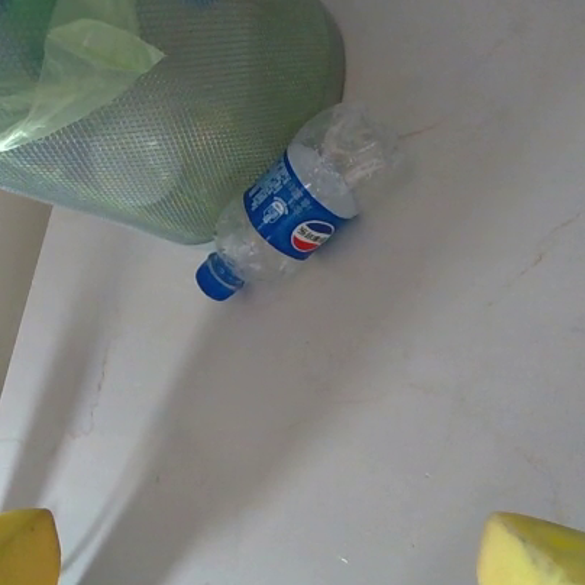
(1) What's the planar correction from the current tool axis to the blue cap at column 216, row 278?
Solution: Left: 34 mm, then down: 66 mm.
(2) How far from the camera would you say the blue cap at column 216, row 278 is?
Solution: 385 mm.
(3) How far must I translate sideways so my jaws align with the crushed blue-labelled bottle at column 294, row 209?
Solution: Right: 15 mm.
